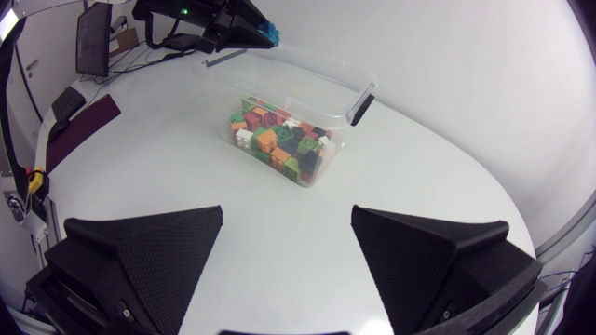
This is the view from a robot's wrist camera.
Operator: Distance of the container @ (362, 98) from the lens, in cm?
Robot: 27.7
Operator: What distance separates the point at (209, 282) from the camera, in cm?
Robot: 24.6
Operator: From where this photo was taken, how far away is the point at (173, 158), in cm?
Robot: 39.6
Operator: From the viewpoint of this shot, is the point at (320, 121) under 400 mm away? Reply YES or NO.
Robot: YES
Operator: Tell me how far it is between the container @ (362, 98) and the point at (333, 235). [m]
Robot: 0.213
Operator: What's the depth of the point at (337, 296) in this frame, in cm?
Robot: 24.6
